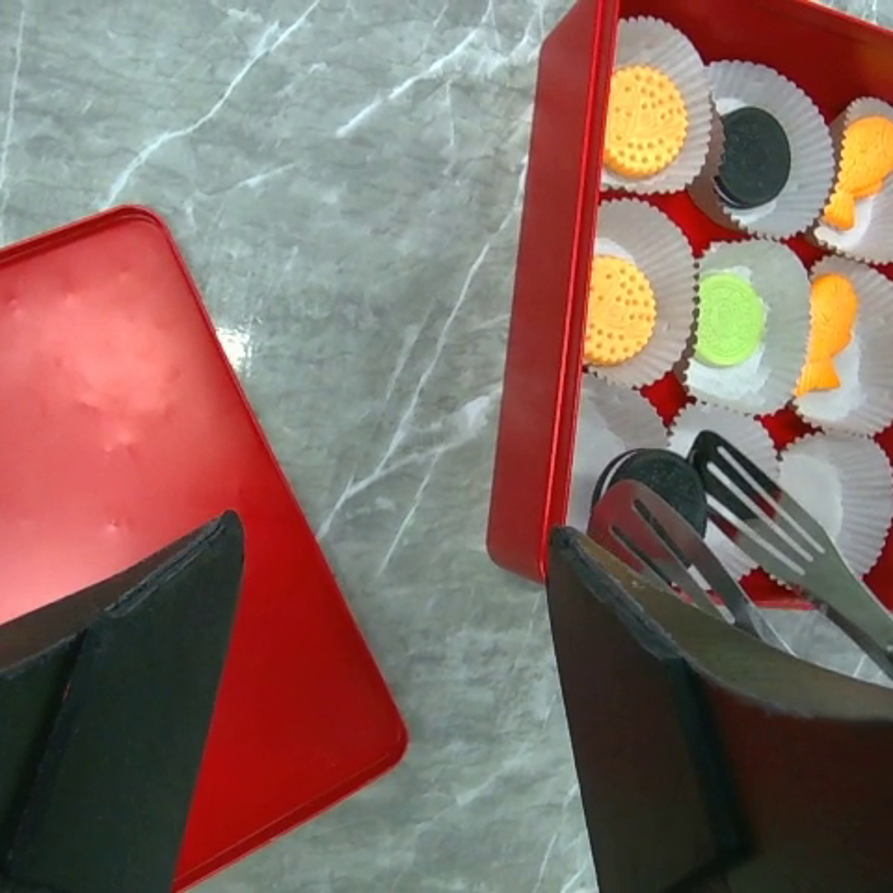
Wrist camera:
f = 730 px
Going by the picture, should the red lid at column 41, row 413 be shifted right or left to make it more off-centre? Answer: Left.
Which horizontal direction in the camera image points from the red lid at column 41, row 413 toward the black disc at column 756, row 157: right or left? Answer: Right.
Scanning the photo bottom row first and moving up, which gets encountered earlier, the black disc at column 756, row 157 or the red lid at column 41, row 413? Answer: The red lid.
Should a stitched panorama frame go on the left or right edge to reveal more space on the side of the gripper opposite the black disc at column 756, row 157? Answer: Left.
